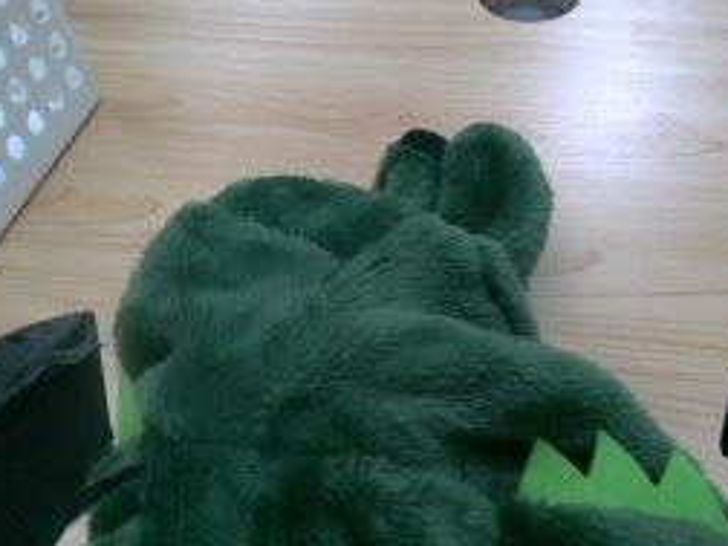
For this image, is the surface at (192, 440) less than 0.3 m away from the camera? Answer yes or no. Yes.
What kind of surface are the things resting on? They are on a light surface with a wood-grain look.
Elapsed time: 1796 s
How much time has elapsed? 1796 s
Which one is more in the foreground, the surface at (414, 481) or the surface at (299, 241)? surface at (414, 481)
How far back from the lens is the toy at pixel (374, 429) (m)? 0.132
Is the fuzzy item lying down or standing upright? It is lying down in a loose, rumpled heap.
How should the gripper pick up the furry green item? Pinch a fold of the fabric gently and lift.
